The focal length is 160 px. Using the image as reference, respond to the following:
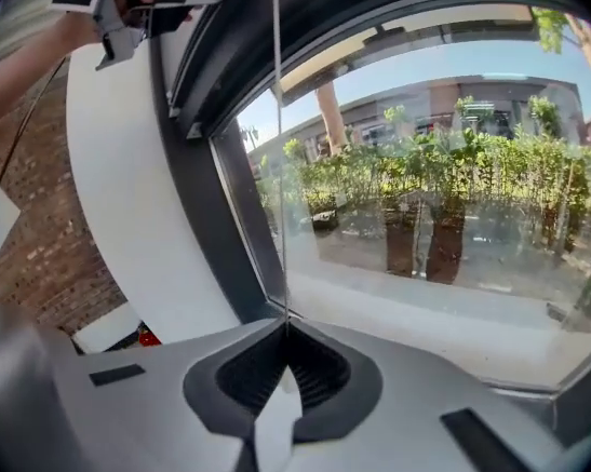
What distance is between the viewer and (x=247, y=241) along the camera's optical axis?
491 mm

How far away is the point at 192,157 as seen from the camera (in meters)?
0.363

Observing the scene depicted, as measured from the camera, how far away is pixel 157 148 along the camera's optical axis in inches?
12.47

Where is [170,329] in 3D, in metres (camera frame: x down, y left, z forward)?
(0.285, 0.377, 0.377)

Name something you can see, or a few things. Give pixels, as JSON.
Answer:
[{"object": "thin cord", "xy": [277, 65]}]

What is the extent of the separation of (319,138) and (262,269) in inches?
15.85

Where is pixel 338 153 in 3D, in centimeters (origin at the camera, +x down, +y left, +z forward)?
(-15.0, -8.0, 27.6)

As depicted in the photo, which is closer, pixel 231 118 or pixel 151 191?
pixel 231 118

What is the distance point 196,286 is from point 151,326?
0.186m

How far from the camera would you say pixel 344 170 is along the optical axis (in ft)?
0.940

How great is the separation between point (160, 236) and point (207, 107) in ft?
1.085

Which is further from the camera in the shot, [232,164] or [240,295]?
[240,295]

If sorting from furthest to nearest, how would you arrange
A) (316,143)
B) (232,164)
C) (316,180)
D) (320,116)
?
(232,164)
(316,180)
(316,143)
(320,116)

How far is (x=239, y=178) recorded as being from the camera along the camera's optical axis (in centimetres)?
42.5

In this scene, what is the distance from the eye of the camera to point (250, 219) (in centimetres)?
46.8

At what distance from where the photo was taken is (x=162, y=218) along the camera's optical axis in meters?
0.352

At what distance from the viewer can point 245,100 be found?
23.2cm

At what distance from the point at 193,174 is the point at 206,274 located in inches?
11.51
